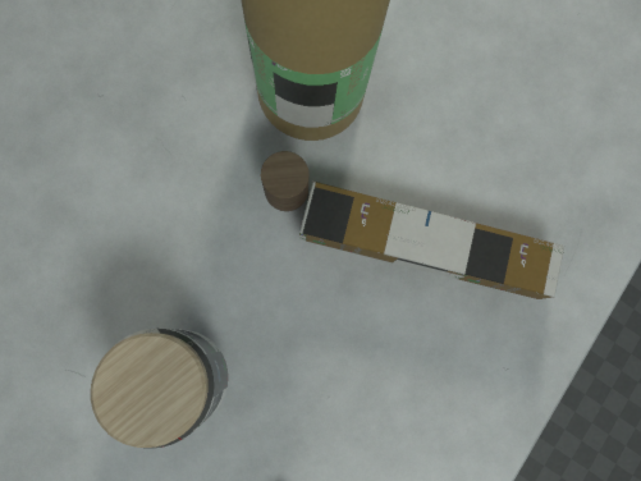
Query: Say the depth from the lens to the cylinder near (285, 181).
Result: About 53.4 centimeters from the camera.
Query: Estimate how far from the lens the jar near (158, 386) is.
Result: Close to 45.5 centimeters.
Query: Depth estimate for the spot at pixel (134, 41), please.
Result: Depth: 60.6 centimeters.
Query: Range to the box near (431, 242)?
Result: It's about 55.0 centimeters away.
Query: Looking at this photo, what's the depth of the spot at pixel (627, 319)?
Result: The spot at pixel (627, 319) sits about 126.7 centimeters away.
